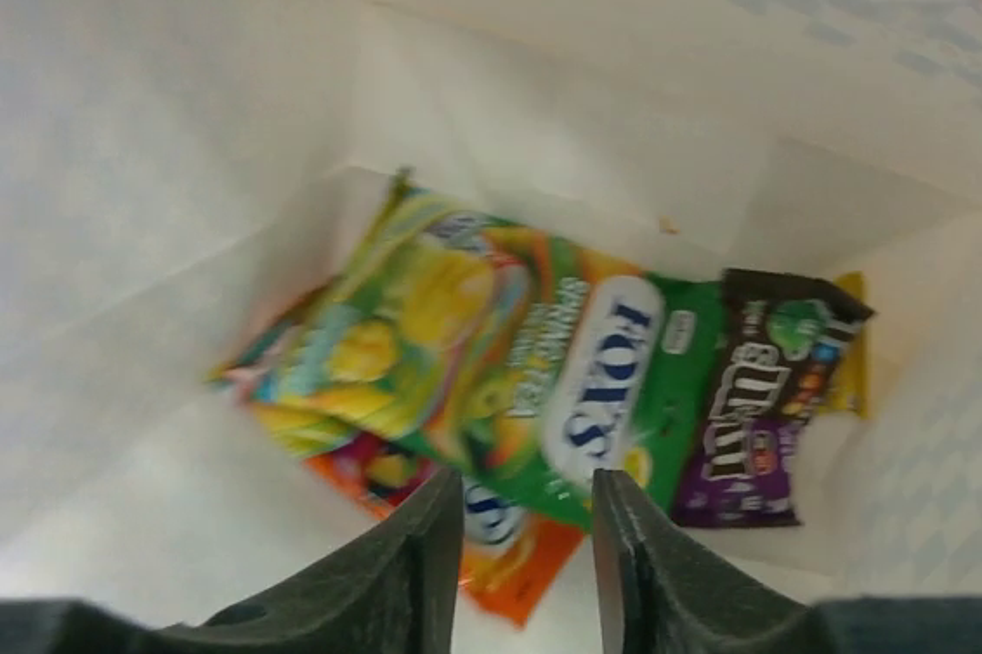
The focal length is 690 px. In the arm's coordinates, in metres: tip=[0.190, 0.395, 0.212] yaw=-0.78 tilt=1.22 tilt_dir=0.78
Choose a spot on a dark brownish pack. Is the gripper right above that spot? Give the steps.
Dark brownish pack: pixel (765, 424)
Going straight down, the gripper lands at: (533, 556)
Gap right in the picture: about 0.104 m
Gap up in the picture: about 0.057 m
Picture right, in the arm's axes = (cos(yaw), sin(yaw)) = (cos(-0.78), sin(-0.78)) = (0.711, -0.703)
Picture up, in the arm's axes = (-sin(yaw), cos(yaw)) = (0.703, 0.711)
Move = gap right * picture right + gap up * picture up = 0.104 * (0.711, -0.703) + 0.057 * (0.703, 0.711) = (0.114, -0.033) m
Goal = tip + move = (0.190, 0.395) + (0.114, -0.033) = (0.304, 0.362) m
Length of the move = sqrt(0.114^2 + (-0.033)^2) = 0.119 m
Lined up (within 0.02 m)? 0.119 >= 0.02, so no
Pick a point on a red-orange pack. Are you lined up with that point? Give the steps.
Red-orange pack: pixel (502, 568)
Going straight down, the gripper lands at: (533, 556)
Gap right in the picture: about -0.012 m
Gap up in the picture: about -0.005 m
Picture right, in the arm's axes = (cos(yaw), sin(yaw)) = (cos(-0.78), sin(-0.78)) = (0.711, -0.703)
Picture up, in the arm's axes = (-sin(yaw), cos(yaw)) = (0.703, 0.711)
Move = gap right * picture right + gap up * picture up = -0.012 * (0.711, -0.703) + (-0.005) * (0.703, 0.711) = (-0.012, 0.005) m
Goal = tip + move = (0.190, 0.395) + (-0.012, 0.005) = (0.178, 0.400) m
Length of the move = sqrt((-0.012)^2 + 0.005^2) = 0.013 m
Lined up (within 0.02 m)? 0.013 < 0.02, so yes
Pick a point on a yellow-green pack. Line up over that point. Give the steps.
Yellow-green pack: pixel (497, 361)
Going straight down, the gripper lands at: (533, 556)
Gap right in the picture: about -0.014 m
Gap up in the picture: about 0.074 m
Picture right, in the arm's axes = (cos(yaw), sin(yaw)) = (cos(-0.78), sin(-0.78)) = (0.711, -0.703)
Picture up, in the arm's axes = (-sin(yaw), cos(yaw)) = (0.703, 0.711)
Move = gap right * picture right + gap up * picture up = -0.014 * (0.711, -0.703) + 0.074 * (0.703, 0.711) = (0.042, 0.062) m
Goal = tip + move = (0.190, 0.395) + (0.042, 0.062) = (0.232, 0.457) m
Length of the move = sqrt(0.042^2 + 0.062^2) = 0.075 m
Lined up to begin with (within 0.02 m)? 0.075 >= 0.02, so no
